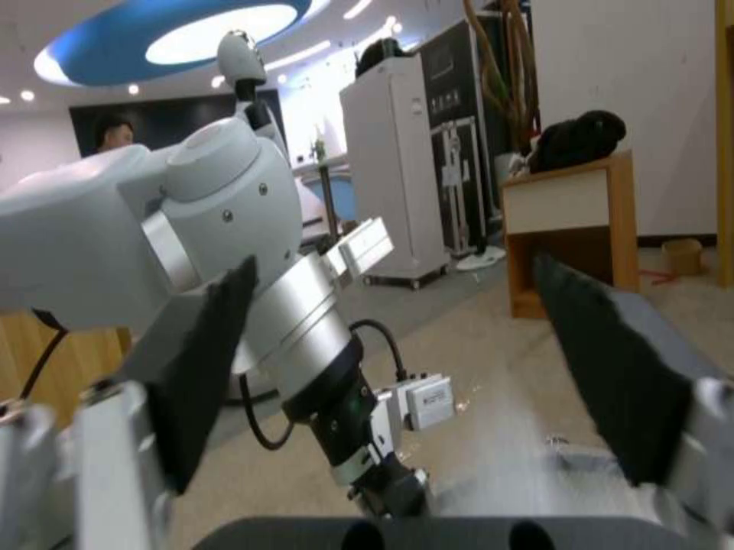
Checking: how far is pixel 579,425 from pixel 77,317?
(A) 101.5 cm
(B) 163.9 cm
(A)

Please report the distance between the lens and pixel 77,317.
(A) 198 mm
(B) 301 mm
(B)

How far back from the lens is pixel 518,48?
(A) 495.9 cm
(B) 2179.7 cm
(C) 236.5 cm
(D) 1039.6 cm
(C)

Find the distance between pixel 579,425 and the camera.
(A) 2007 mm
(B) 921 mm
(B)

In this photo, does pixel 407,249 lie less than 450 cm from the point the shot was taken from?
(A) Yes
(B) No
(A)

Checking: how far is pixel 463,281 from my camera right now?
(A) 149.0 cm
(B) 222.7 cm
(B)

